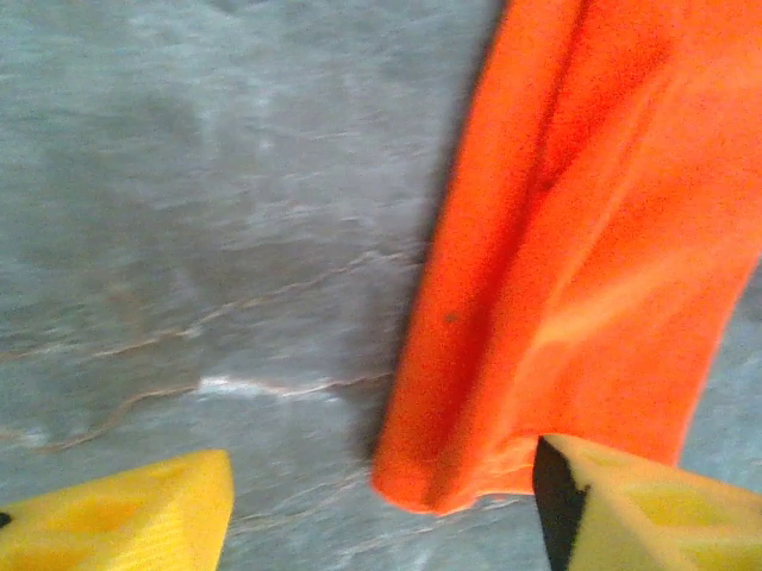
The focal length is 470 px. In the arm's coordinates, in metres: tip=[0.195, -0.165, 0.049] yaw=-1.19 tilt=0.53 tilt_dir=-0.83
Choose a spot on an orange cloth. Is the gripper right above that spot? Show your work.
Orange cloth: pixel (573, 131)
Spot straight below the gripper: (310, 378)
Error right in the picture ≈ 0.079 m
Error up in the picture ≈ 0.064 m
Picture right, in the arm's axes = (cos(yaw), sin(yaw)) = (cos(-1.19), sin(-1.19)) = (0.372, -0.928)
Picture up, in the arm's axes = (-sin(yaw), cos(yaw)) = (0.928, 0.372)
Move = error right × picture right + error up × picture up = 0.079 × (0.372, -0.928) + 0.064 × (0.928, 0.372) = (0.089, -0.050) m
New position = tip + move = (0.195, -0.165) + (0.089, -0.050) = (0.284, -0.215) m
Distance to move = √(0.089² + (-0.050)²) = 0.102 m
Lined up (within 0.02 m)? 0.102 ≥ 0.02, so no
